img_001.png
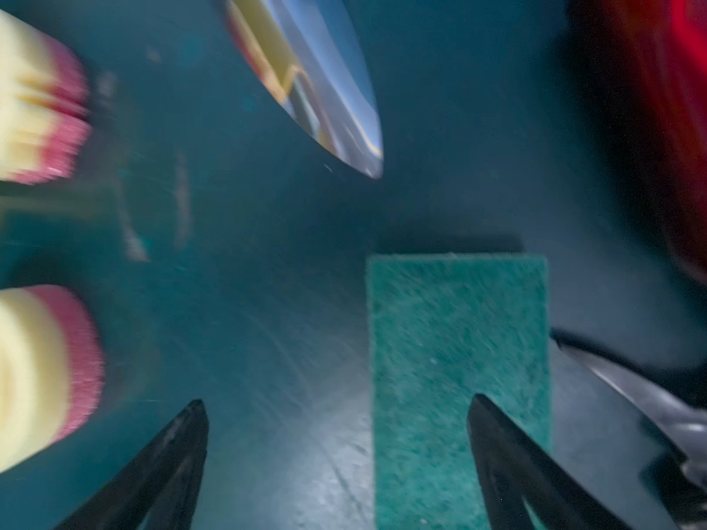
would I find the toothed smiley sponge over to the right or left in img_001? left
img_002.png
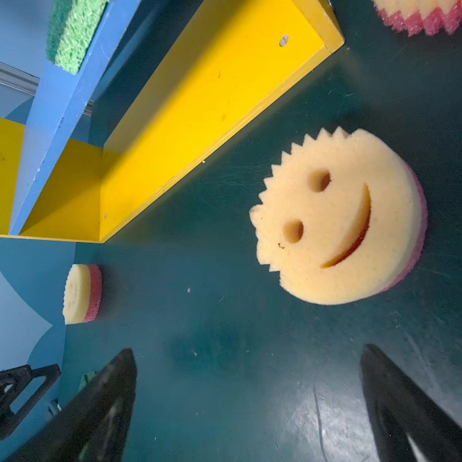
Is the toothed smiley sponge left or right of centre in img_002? right
